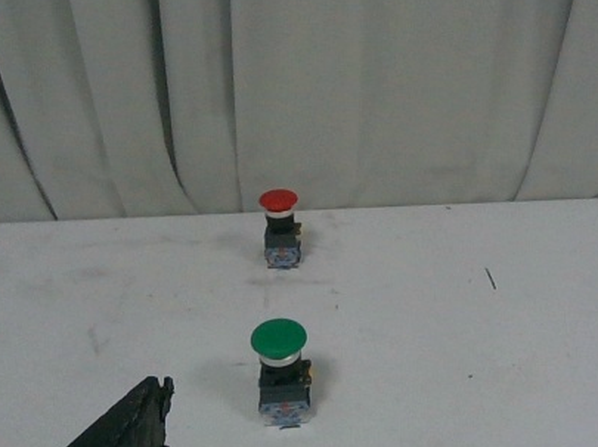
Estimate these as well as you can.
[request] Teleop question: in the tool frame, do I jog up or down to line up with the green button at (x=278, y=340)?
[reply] Down.
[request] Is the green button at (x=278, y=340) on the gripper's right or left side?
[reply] Left.
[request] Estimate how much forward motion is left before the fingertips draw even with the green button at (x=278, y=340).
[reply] 25.2 centimeters.
